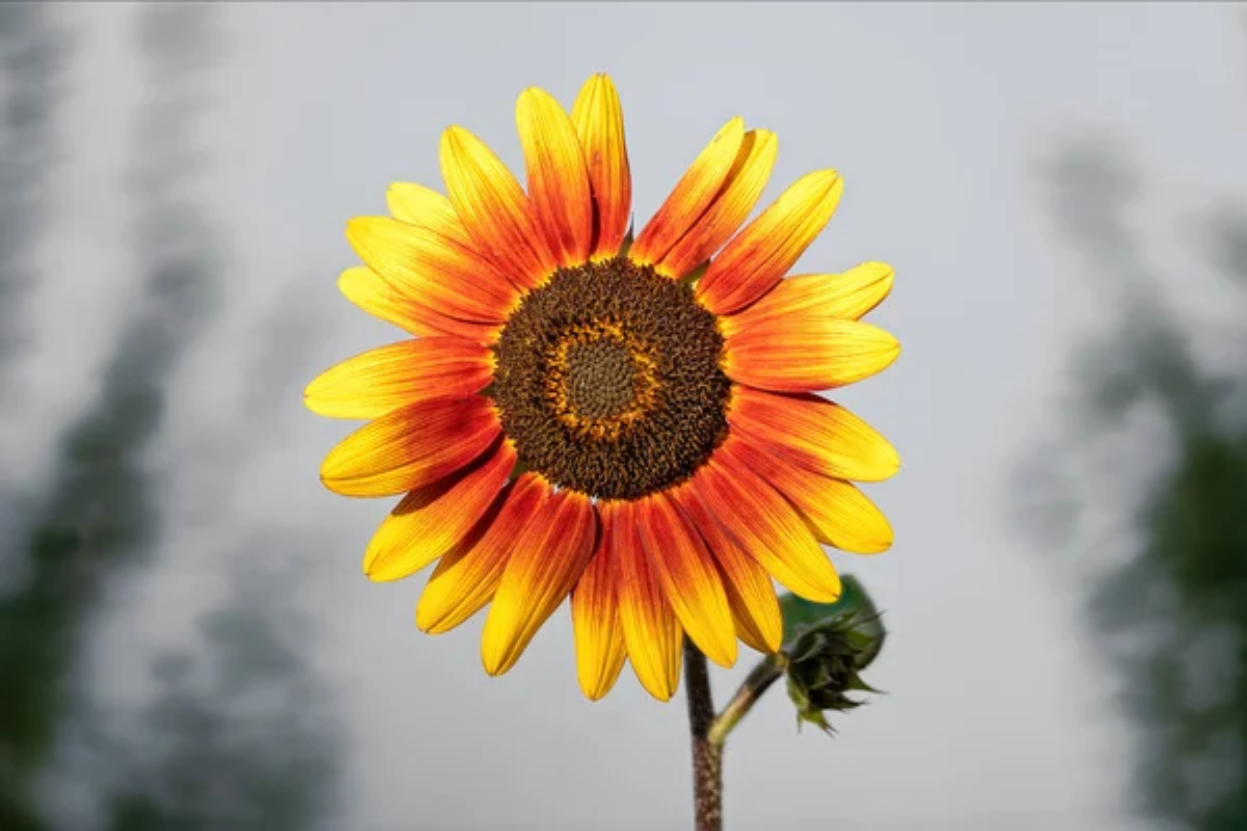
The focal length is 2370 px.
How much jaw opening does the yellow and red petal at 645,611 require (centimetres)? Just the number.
1.1
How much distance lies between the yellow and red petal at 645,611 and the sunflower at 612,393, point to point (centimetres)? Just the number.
4.6
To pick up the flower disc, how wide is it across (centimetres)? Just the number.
5.0
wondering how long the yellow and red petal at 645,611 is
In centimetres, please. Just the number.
4.2
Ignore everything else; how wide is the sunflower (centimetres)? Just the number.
12.6
